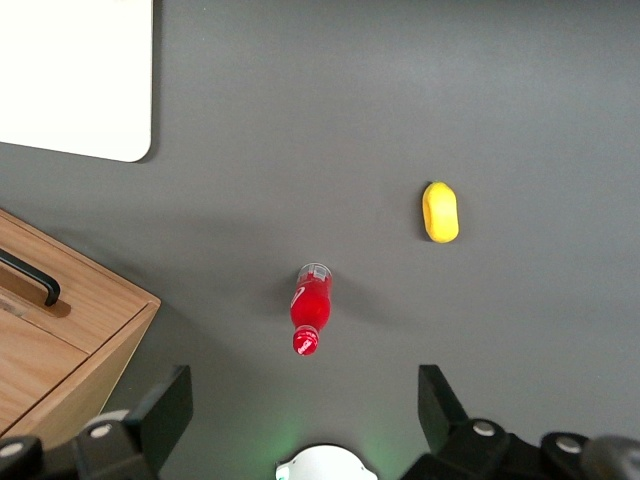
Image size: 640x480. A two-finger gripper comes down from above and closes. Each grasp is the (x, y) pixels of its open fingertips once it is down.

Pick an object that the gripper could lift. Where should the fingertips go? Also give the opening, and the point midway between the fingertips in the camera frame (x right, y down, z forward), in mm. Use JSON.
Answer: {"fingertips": [[416, 213], [458, 208]], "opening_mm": 59, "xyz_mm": [160, -41, 546]}

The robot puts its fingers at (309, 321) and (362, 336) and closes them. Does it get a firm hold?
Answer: No

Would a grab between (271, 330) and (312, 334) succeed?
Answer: No

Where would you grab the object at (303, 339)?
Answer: [[286, 329], [327, 334]]

